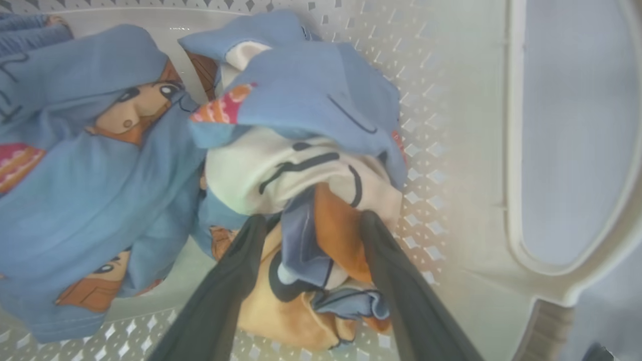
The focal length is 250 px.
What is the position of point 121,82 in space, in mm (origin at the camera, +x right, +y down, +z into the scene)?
(-101, -57, 119)

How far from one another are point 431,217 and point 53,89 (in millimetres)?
175

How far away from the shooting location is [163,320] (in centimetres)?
16.5

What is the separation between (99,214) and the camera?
0.114 m

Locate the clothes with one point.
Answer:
(325,235)

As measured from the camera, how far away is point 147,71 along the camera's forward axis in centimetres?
12.9

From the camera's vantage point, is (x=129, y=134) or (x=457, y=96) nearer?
(x=457, y=96)

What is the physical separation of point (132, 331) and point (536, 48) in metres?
0.510

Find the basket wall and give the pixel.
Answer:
[451,125]

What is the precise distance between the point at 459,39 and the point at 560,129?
395 mm

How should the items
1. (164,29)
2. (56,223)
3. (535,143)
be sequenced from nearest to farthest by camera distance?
(56,223) < (164,29) < (535,143)

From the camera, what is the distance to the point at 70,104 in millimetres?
102

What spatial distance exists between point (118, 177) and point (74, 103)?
0.037 m

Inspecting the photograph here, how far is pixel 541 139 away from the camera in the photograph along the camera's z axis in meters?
0.326

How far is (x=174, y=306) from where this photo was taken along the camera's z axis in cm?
17.3

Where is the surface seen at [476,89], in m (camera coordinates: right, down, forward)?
(0.054, -0.037, 0.084)

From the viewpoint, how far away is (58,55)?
0.106m

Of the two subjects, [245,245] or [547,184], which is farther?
[547,184]

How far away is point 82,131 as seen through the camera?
10.5 cm
